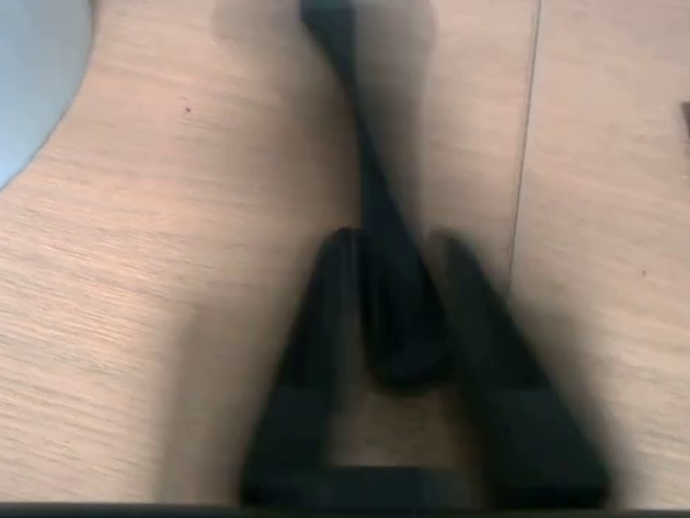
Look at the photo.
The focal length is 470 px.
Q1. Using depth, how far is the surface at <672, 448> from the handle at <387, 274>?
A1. Measured point to point, the surface at <672, 448> and the handle at <387, 274> are 8.4 cm apart.

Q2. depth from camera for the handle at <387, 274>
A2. By my estimate, the handle at <387, 274> is 12.5 cm from the camera.

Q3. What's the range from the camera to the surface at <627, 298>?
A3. The camera sees the surface at <627, 298> at a depth of 13.1 cm.

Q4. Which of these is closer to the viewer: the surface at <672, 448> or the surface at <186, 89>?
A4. Of the surface at <672, 448> and the surface at <186, 89>, the lower depth value goes to the surface at <672, 448>.

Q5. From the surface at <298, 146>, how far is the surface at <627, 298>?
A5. The distance separating the surface at <298, 146> and the surface at <627, 298> is roughly 10.7 cm.

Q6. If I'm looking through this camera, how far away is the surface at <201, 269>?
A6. Along the camera's viewing axis, the surface at <201, 269> is 13.9 cm out.

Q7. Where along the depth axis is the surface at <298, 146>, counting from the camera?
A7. The surface at <298, 146> has a depth from the camera of 14.8 cm.

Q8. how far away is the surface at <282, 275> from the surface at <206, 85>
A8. The surface at <206, 85> and the surface at <282, 275> sit about 7.1 cm from each other.

